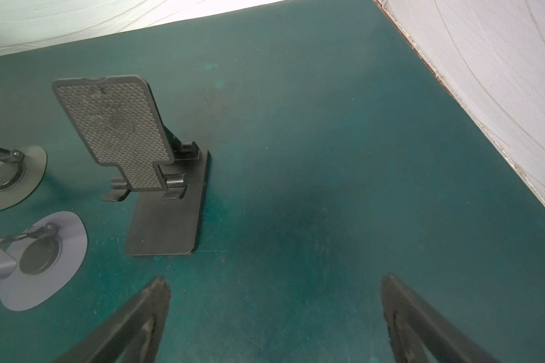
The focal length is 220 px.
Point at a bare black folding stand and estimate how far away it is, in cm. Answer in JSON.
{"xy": [109, 105], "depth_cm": 15.7}
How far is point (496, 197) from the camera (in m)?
0.224
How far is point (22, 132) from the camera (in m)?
0.299
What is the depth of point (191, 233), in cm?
21.8
